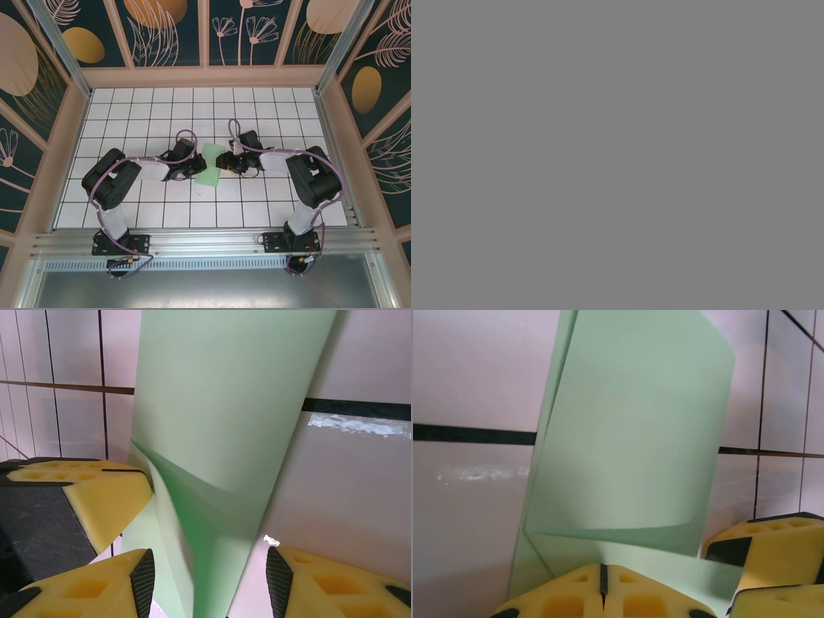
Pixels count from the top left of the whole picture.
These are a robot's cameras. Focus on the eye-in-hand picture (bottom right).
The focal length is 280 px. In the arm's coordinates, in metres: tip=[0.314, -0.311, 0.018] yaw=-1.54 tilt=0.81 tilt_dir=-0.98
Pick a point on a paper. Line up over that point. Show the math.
Paper: pixel (636, 435)
Where the gripper would land: (592, 572)
Error right in the picture ≈ 0.021 m
Error up in the picture ≈ 0.050 m
Picture right, in the arm's axes = (cos(yaw), sin(yaw)) = (cos(-1.54), sin(-1.54)) = (0.031, -1.000)
Picture up, in the arm's axes = (-sin(yaw), cos(yaw)) = (1.000, 0.031)
Move = error right * picture right + error up * picture up = 0.021 * (0.031, -1.000) + 0.050 * (1.000, 0.031) = (0.051, -0.019) m
Goal = tip + move = (0.314, -0.311) + (0.051, -0.019) = (0.365, -0.330) m
Distance to move = sqrt(0.051^2 + (-0.019)^2) = 0.054 m
Already lined up (within 0.02 m)? 0.054 >= 0.02, so no
